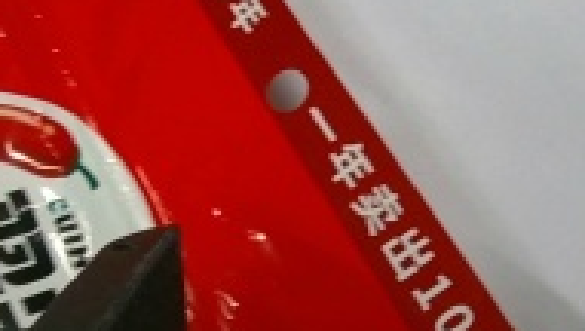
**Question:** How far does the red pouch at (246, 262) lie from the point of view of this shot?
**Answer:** 4.5 in

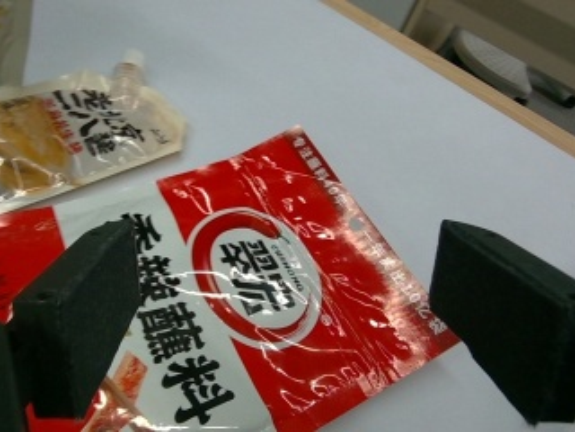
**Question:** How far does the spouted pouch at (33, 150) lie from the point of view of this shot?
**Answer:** 8.0 in

